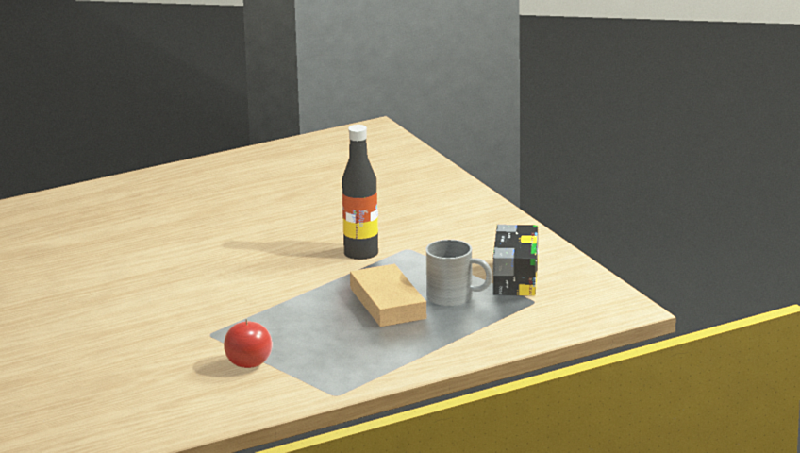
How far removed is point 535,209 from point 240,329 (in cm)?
231.9

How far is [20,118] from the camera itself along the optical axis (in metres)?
6.746

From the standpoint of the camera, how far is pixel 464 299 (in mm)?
4118

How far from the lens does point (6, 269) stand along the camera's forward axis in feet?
14.028

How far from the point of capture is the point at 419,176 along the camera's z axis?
460.2 centimetres

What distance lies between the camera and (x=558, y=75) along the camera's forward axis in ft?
22.809

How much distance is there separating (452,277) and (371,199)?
24.0cm

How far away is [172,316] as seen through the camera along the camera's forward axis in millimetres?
4098

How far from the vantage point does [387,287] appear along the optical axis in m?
4.106

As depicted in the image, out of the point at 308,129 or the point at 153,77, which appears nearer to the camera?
the point at 308,129

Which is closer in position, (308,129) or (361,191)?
(361,191)

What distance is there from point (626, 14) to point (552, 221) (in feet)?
4.808

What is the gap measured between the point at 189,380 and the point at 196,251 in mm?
476

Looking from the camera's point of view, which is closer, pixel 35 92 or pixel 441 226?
pixel 441 226

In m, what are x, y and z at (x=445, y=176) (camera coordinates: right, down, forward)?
(0.084, -0.091, 4.599)

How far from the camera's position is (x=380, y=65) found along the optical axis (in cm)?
552.1

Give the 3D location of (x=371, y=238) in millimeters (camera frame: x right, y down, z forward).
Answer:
(-49, 20, 4272)

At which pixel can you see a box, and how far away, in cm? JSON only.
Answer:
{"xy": [515, 260], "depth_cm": 411.4}
